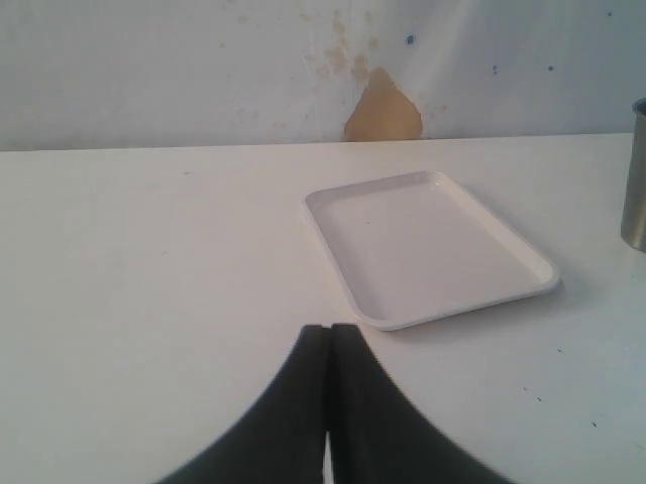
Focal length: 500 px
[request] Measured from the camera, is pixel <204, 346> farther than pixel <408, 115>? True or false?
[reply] false
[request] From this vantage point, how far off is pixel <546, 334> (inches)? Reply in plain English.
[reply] The estimated depth of pixel <546, 334> from the camera is 15.0 in.
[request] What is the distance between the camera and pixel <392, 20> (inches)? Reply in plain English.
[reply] The distance from the camera to pixel <392, 20> comes out to 26.4 in.
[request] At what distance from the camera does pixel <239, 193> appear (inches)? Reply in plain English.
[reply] By my estimate, pixel <239, 193> is 24.3 in from the camera.
